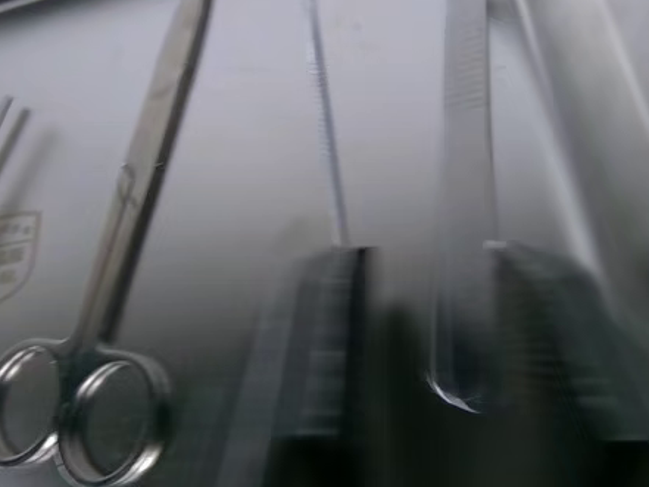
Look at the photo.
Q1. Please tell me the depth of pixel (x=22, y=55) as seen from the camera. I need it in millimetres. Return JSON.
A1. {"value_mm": 173}

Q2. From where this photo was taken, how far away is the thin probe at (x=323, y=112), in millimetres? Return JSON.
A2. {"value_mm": 131}

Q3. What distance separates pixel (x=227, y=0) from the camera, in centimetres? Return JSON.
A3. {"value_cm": 15.4}

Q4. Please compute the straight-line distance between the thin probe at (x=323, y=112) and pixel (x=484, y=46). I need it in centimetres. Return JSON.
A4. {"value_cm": 3.9}

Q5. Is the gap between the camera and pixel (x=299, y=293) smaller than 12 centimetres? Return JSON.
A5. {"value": true}

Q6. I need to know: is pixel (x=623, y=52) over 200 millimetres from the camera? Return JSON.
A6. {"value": false}

